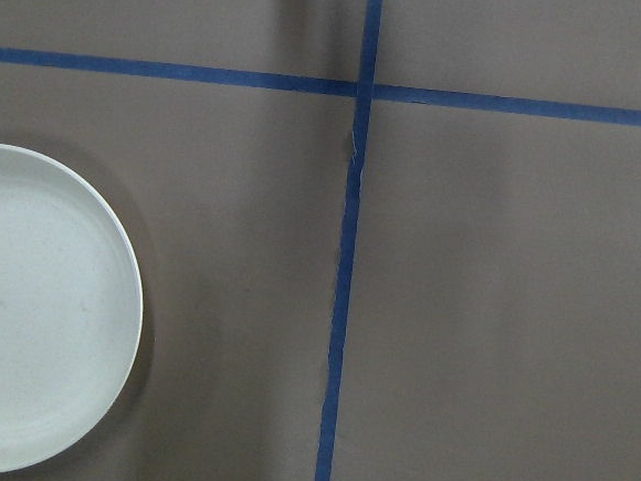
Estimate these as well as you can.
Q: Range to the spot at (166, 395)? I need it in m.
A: 0.341m
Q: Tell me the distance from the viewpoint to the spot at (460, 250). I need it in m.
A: 0.333m
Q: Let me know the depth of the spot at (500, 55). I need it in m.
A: 0.334m
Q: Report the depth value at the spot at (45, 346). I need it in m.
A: 0.340m
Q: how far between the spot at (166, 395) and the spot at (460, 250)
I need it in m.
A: 0.217m
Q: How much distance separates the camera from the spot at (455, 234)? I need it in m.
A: 0.334m
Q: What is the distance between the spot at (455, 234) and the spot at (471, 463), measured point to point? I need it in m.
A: 0.150m
